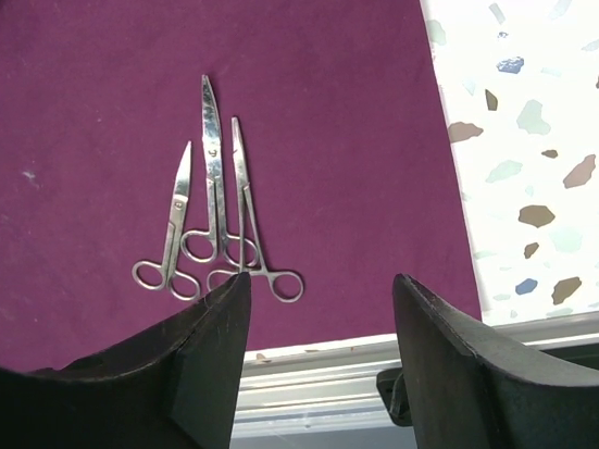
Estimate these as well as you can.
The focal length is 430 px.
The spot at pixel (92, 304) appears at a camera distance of 0.36 m.
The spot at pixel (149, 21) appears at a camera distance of 0.23 m.
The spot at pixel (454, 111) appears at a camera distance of 0.23 m.
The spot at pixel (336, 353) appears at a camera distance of 0.35 m.
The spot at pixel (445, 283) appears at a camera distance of 0.29 m.
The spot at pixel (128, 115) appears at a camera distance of 0.26 m.
